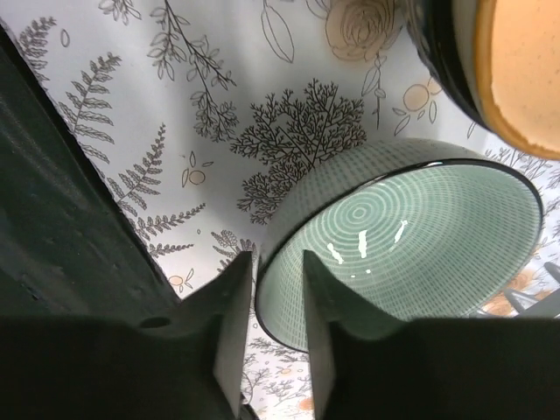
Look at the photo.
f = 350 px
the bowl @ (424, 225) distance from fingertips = 7.5 centimeters
